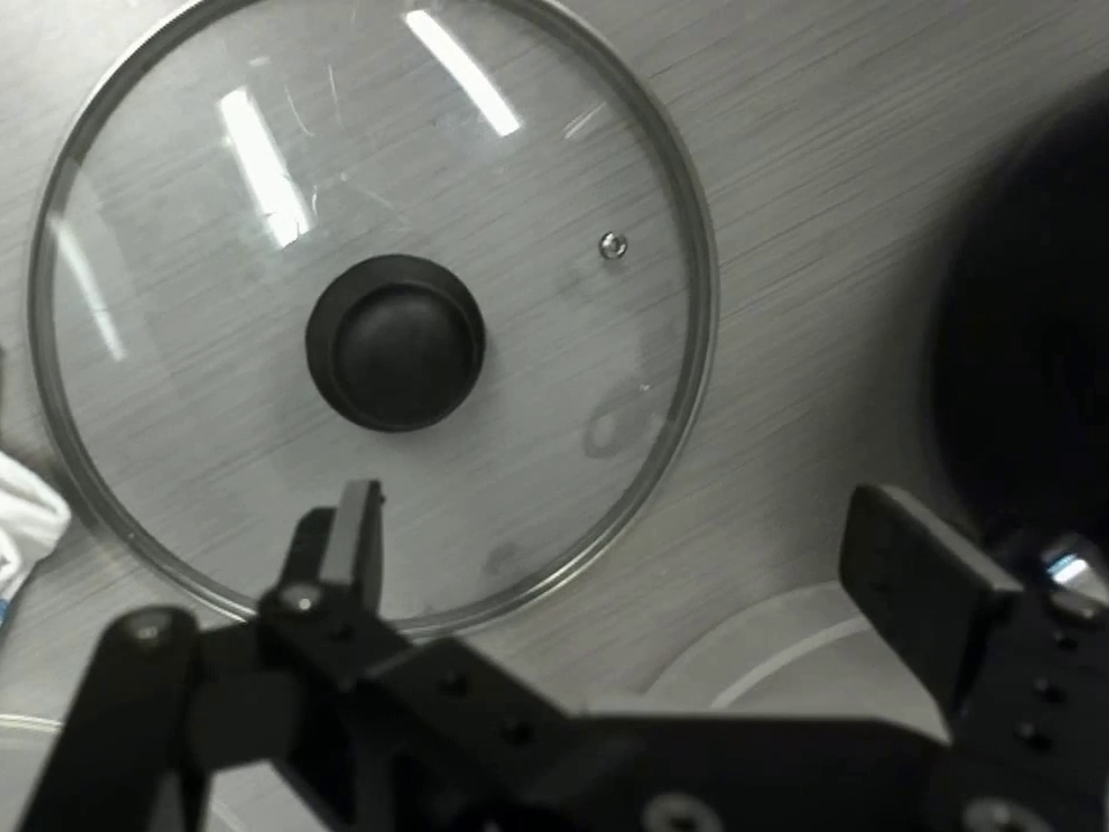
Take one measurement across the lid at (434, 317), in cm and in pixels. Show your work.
Physical span ~ 25.3 cm
Edge pixels: (30, 317), (713, 317)
Apparent span = 713 - 30 = 683 px
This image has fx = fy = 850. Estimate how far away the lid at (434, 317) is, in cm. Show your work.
Depth = focal length * physical span / apparent span = 850 * 25.3 / 683 = 31.5 cm
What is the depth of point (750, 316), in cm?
33.5
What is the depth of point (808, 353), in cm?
34.2
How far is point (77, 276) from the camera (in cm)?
29.8
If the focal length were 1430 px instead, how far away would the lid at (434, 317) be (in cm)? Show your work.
Depth = focal length * physical span / apparent span = 1430 * 25.3 / 683 = 53.0 cm
